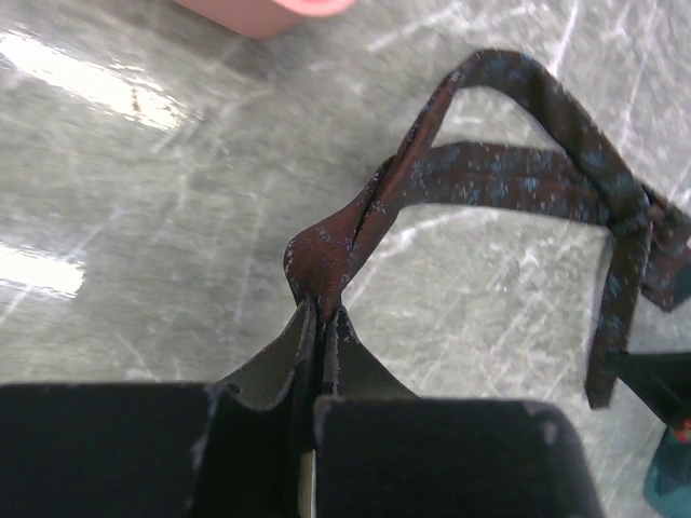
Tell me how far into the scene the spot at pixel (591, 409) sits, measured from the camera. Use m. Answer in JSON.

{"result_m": 0.48}

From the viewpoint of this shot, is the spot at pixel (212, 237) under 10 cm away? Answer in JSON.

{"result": false}

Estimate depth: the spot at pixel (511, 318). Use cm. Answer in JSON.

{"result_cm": 39}

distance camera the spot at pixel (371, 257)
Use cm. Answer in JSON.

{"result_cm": 31}

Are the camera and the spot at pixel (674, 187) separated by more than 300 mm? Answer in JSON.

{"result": true}

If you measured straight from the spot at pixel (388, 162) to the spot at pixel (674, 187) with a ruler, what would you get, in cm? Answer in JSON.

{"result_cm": 37}

